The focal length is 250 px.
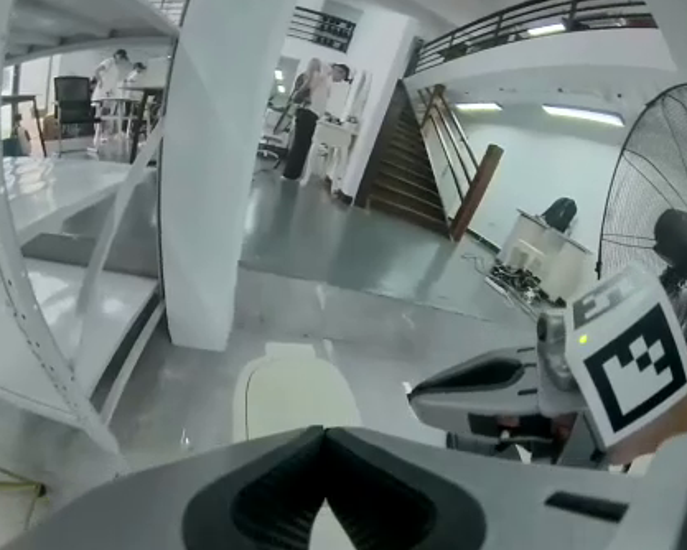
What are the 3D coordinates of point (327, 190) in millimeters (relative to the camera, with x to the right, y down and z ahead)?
(-203, -1101, 3160)

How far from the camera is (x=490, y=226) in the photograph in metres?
4.176

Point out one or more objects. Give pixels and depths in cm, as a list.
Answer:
- bin (285, 394): 38.1 cm
- white pillar (246, 140): 56.0 cm

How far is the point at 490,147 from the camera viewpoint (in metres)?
2.768

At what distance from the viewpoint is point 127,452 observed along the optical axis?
436mm

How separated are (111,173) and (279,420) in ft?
2.443

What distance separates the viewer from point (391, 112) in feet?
8.288

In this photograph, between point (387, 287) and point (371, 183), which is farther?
point (371, 183)

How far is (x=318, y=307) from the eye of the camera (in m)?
1.050

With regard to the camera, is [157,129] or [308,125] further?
[308,125]

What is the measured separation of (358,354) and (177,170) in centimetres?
97.3

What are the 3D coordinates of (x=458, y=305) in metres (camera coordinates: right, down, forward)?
(0.640, 0.158, 1.313)

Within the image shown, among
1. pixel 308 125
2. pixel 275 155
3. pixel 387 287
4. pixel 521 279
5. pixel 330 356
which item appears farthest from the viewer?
pixel 275 155

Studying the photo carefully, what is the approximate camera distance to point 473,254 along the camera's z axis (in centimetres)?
289.5

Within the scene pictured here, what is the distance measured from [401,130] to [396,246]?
11.057 feet

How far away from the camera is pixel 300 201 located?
2.188 metres

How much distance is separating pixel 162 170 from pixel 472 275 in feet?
7.051

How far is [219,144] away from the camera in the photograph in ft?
1.782
